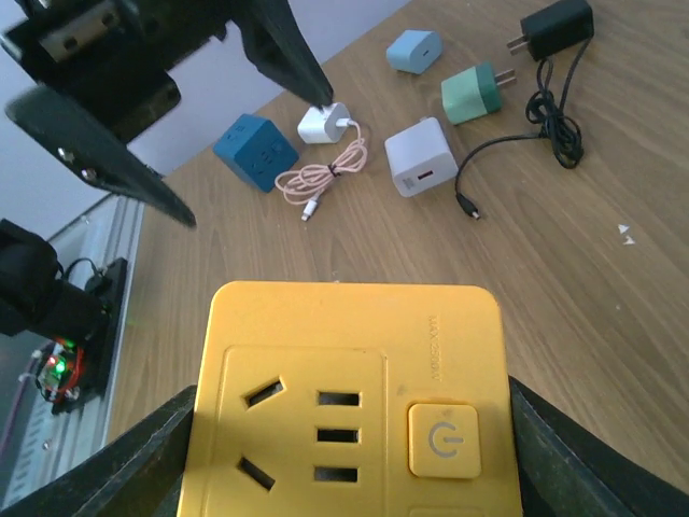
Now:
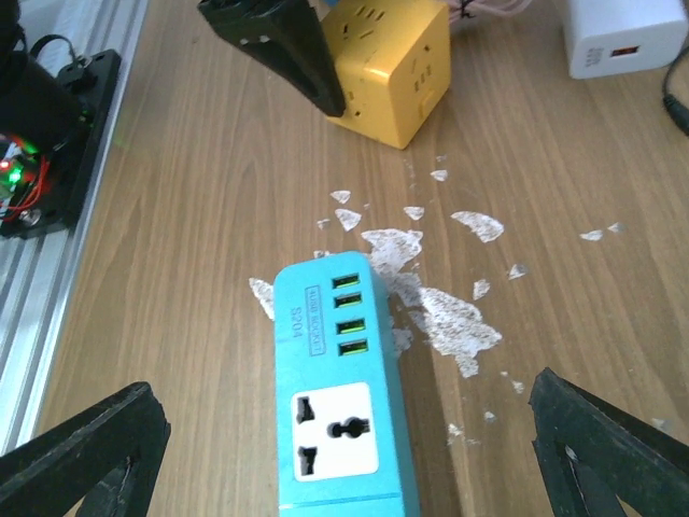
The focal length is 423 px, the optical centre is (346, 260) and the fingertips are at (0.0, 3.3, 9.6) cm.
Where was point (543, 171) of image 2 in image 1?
[396, 263]
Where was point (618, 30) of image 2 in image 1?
[413, 166]
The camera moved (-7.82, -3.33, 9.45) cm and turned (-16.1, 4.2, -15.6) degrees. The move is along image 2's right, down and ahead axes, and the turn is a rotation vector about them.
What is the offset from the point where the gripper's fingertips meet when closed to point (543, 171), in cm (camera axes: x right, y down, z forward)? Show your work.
Match in image 1: (396, 263)
Lens distortion: small
With the camera's turn undone = (396, 263) rotated by (16.1, -4.2, 15.6) degrees = (380, 153)
Parallax in x = 380 − 543 = -163 px
Pixels from centre = 380 − 346 = 34 px
Depth = (focal length × move right − pixels from centre × move ahead) ÷ parallax = (423 × (-7.82) − 34 × 9.45) ÷ (-163) = (-3307.86 − 321.3) ÷ (-163) = -3629.16 ÷ (-163) = 22.3 cm
Right of the camera = (x − centre x) × depth ÷ focal length = (543 − 346) × 22.3 ÷ 423 = 10.4 cm
Down from the camera = (y − centre y) × depth ÷ focal length = (171 − 260) × 22.3 ÷ 423 = -4.7 cm
Offset = (right, down, depth) − fingertips = (10.4, -4.7, 22.3) − (0.0, 3.3, 9.6) = (10.4, -8.0, 12.7) cm
Would closing now pinch that exact spot? no
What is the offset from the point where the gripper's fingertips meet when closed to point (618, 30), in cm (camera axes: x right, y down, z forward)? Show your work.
Match in image 1: (413, 166)
Lens distortion: small
With the camera's turn undone = (413, 166) rotated by (16.1, -4.2, 15.6) degrees = (429, 53)
Parallax in x = 429 − 618 = -189 px
Pixels from centre = 429 − 346 = 83 px
Depth = (focal length × move right − pixels from centre × move ahead) ÷ parallax = (423 × (-7.82) − 83 × 9.45) ÷ (-189) = (-3307.86 − 784.35) ÷ (-189) = -4092.21 ÷ (-189) = 21.7 cm
Right of the camera ≈ 14.2 cm
Down from the camera ≈ -12.0 cm
Offset = (right, down, depth) − fingertips = (14.2, -12.0, 21.7) − (0.0, 3.3, 9.6) = (14.2, -15.3, 12.1) cm
Would closing now pinch that exact spot? no
